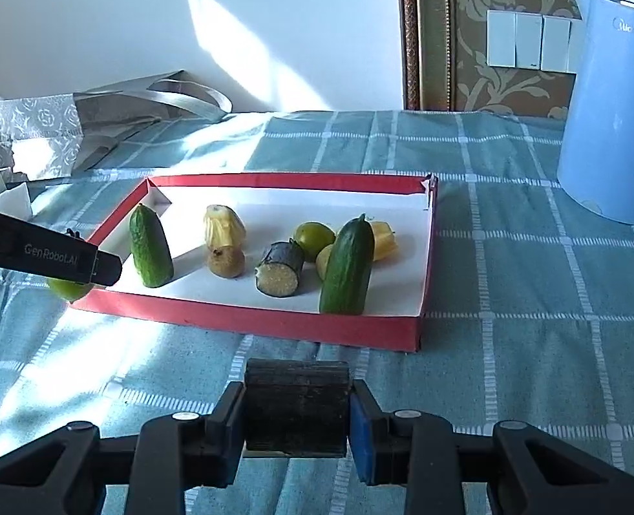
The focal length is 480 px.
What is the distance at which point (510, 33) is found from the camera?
0.632 meters

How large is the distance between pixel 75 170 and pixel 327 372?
598 mm

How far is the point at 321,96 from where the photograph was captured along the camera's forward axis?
854mm

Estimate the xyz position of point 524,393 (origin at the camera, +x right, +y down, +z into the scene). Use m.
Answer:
(0.141, 0.090, 0.298)

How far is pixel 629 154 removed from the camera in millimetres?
400

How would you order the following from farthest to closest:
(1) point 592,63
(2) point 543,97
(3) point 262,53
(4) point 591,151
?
1. (3) point 262,53
2. (2) point 543,97
3. (4) point 591,151
4. (1) point 592,63

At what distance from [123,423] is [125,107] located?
61.7 cm

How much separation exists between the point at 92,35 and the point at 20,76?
243mm

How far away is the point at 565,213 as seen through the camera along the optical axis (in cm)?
45.1

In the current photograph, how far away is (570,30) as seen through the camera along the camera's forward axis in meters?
0.603

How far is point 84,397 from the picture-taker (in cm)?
32.4

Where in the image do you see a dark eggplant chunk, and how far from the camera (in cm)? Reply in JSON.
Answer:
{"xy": [297, 406], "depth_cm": 12.8}

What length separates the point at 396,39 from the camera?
2.475 ft

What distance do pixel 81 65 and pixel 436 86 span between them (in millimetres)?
716

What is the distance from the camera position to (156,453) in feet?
0.253

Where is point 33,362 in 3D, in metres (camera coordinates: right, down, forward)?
(-0.240, 0.088, 0.353)

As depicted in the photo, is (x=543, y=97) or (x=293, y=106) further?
(x=293, y=106)
